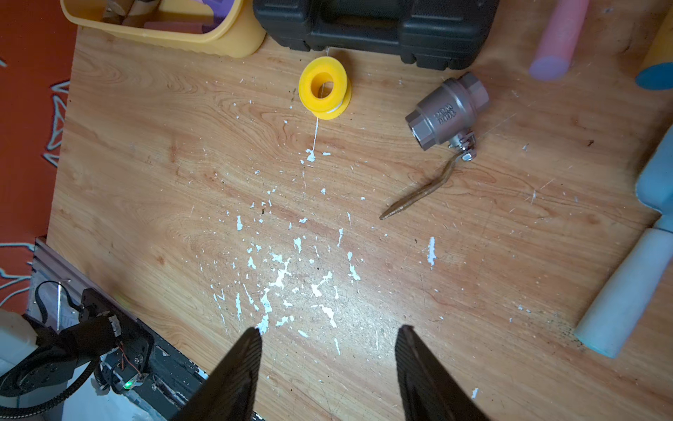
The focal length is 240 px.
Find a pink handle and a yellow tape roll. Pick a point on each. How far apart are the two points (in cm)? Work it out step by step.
Pink handle: at (550, 65), depth ≈ 18.9 cm
Yellow tape roll: at (323, 71), depth ≈ 26.6 cm
Gap across the image ≈ 18.7 cm
Depth gap = 26.6 − 18.9 = 7.7 cm
Straight-line distance = √(gap across the image² + depth gap²) = √(18.7² + 7.7²) = 20.2 cm
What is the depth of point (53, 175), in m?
0.531
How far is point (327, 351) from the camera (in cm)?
29.7
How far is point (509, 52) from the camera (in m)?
0.226
